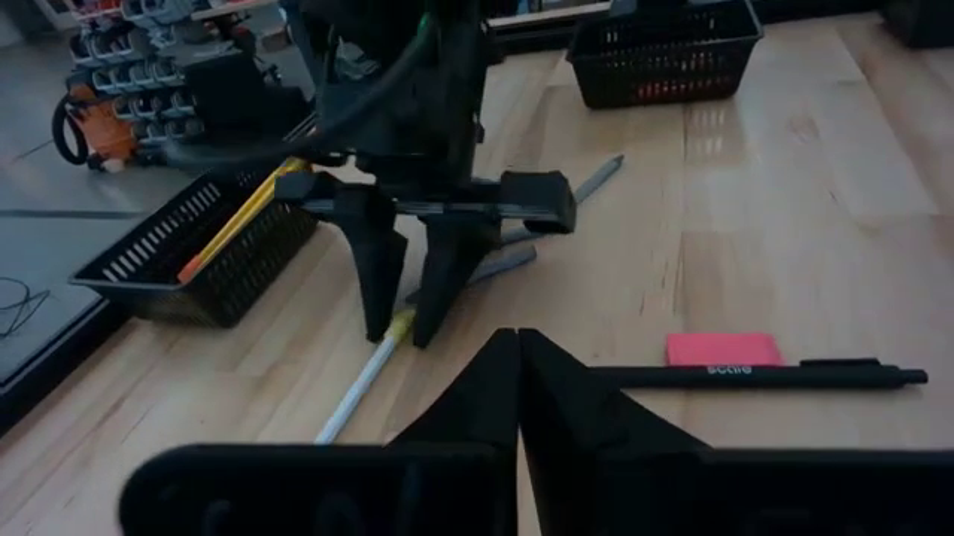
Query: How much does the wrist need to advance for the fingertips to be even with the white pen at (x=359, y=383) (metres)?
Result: 0.131m
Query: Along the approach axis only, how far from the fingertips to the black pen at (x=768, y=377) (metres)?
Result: 0.087m
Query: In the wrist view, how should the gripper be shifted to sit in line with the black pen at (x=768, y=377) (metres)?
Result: right: 0.116m and down: 0.060m
